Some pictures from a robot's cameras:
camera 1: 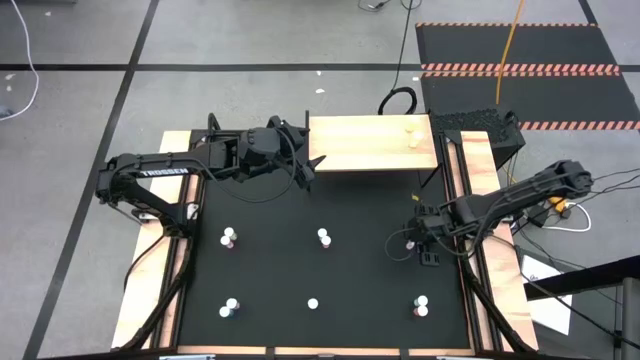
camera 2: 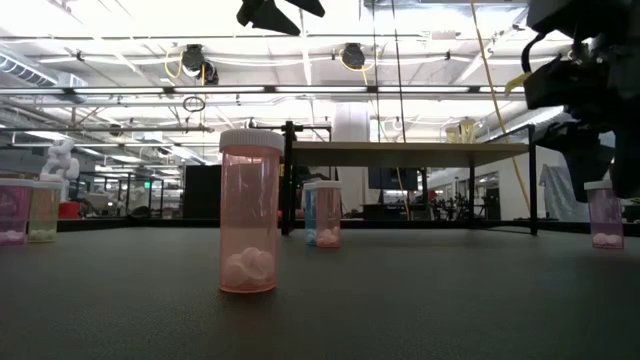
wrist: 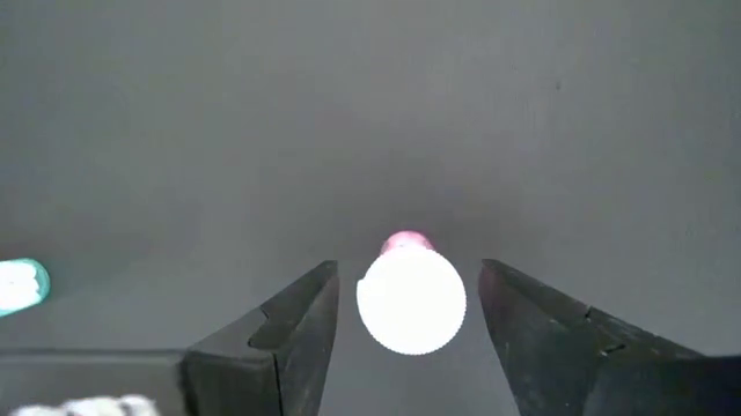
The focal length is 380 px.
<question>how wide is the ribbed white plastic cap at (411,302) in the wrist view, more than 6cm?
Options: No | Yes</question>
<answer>No</answer>
